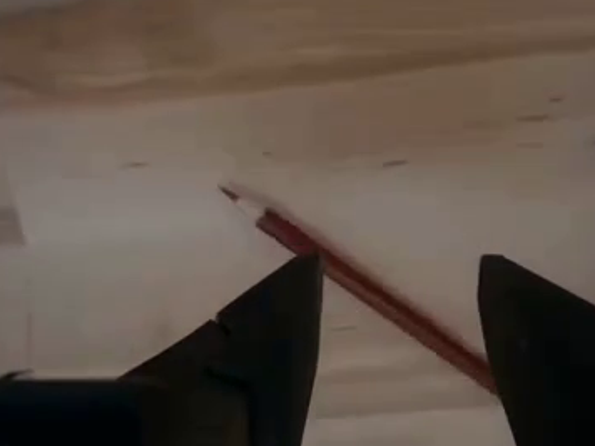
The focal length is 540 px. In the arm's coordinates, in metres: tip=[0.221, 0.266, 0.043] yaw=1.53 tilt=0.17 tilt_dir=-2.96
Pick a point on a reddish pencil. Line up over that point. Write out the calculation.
Reddish pencil: at (365, 288)
Going straight down, the gripper lands at: (401, 219)
Error right in the image ≈ -0.011 m
Error up in the image ≈ -0.022 m
Image right, in the arm's axes = (cos(yaw), sin(yaw)) = (cos(1.53), sin(1.53)) = (0.041, 0.999)
Image up, in the arm's axes = (-sin(yaw), cos(yaw)) = (-0.999, 0.041)
Move = error right × image right + error up × image up = -0.011 × (0.041, 0.999) + (-0.022) × (-0.999, 0.041) = (0.022, -0.012) m
Goal = tip + move = (0.221, 0.266) + (0.022, -0.012) = (0.243, 0.254) m
Distance to move = √(0.022² + (-0.012)²) = 0.025 m
Lined up to begin with (within 0.02 m)? 0.025 ≥ 0.02, so no
